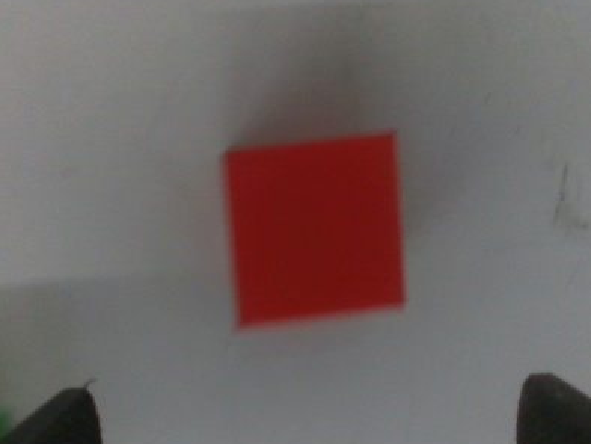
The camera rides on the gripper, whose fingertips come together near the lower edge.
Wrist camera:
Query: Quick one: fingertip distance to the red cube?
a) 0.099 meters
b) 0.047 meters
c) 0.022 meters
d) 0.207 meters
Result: a
